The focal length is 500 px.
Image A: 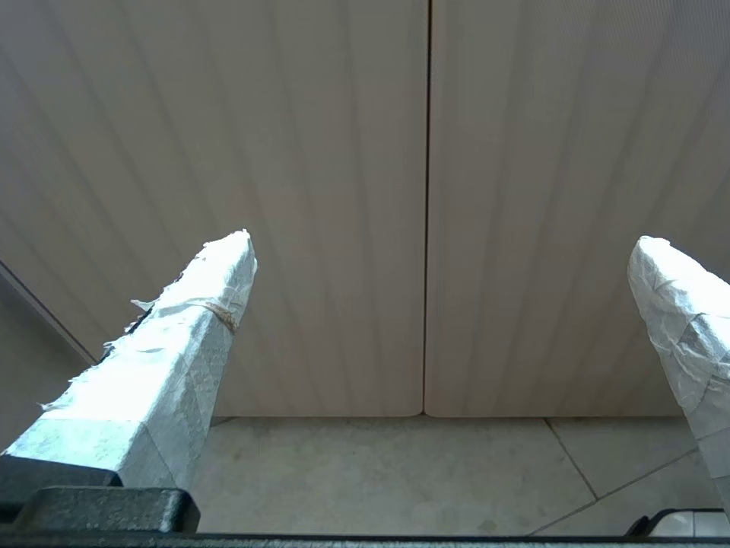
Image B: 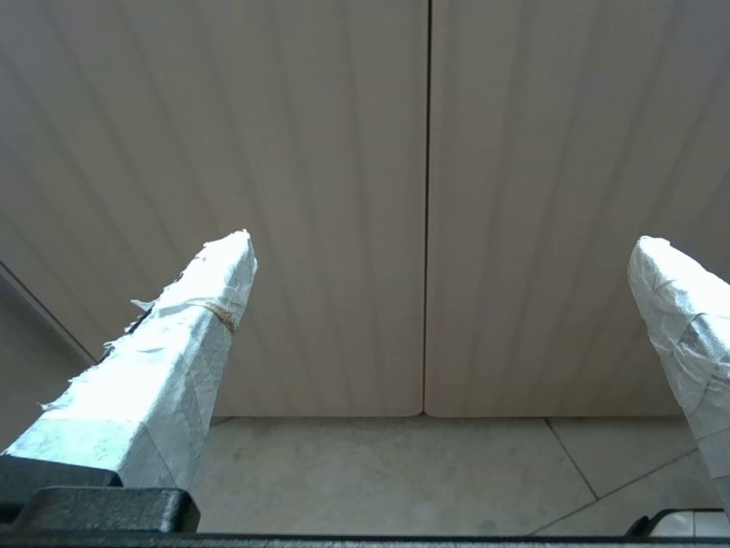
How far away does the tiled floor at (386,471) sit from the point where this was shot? 75.5 centimeters
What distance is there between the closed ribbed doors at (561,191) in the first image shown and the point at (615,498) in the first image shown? 53.1 centimeters
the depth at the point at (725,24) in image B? 29.8 centimeters
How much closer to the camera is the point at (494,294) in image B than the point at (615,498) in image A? 17.9 centimeters
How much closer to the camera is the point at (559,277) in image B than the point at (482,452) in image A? 27.0 centimeters
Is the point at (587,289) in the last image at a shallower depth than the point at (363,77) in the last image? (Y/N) N
